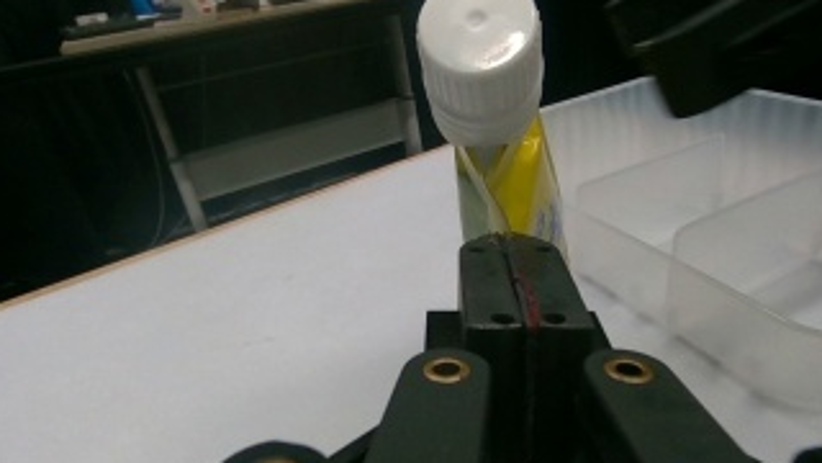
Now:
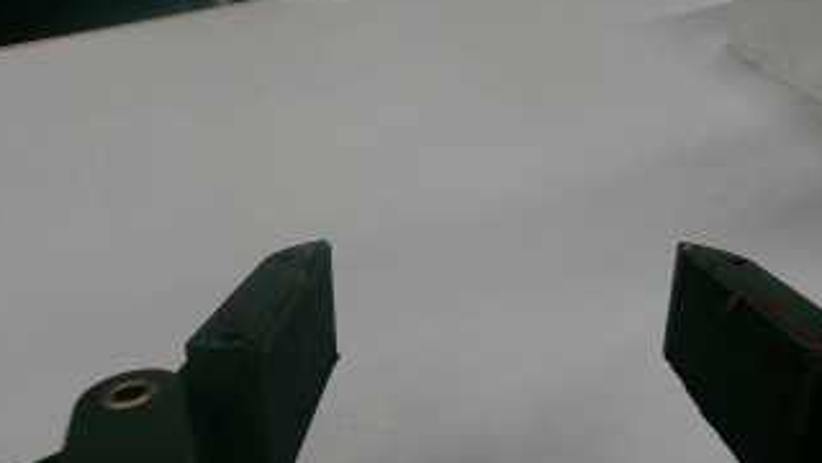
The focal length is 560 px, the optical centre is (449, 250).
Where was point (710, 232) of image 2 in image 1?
hidden
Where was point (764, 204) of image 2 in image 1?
hidden
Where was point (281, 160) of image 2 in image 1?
[101, 437]
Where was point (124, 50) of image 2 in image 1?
[5, 332]
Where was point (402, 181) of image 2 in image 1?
[203, 444]
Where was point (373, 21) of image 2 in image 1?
[233, 268]
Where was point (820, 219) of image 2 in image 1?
hidden
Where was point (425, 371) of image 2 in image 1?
out of view
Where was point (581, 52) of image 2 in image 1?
[408, 272]
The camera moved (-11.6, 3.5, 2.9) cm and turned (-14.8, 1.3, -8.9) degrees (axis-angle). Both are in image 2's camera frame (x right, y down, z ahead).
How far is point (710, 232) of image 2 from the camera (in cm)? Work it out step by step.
Same point in image 1: hidden, so can't triangulate
Depth by eye ≈ 23.5 cm
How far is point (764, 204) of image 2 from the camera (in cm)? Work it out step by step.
Same point in image 1: hidden, so can't triangulate
Depth by eye ≈ 24.9 cm
